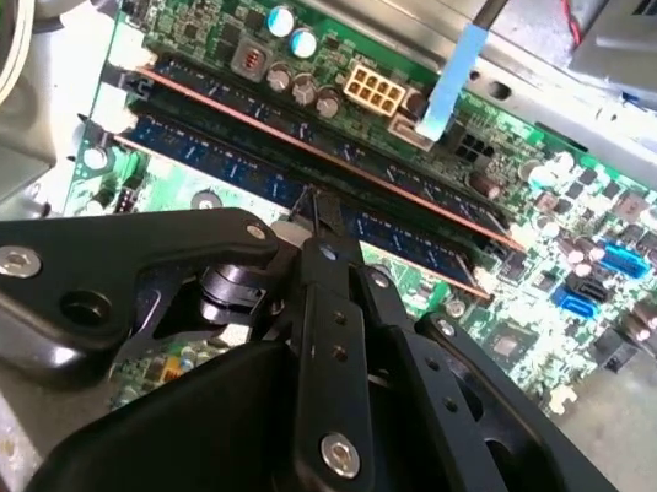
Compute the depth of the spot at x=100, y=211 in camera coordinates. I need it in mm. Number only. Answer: 182
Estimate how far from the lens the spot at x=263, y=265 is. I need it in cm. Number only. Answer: 10.9
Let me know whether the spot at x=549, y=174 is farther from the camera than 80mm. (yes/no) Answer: Yes.
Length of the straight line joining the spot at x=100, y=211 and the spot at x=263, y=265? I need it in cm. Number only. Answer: 10.4
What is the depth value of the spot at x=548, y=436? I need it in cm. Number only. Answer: 9.3
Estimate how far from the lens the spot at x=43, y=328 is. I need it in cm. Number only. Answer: 6.0
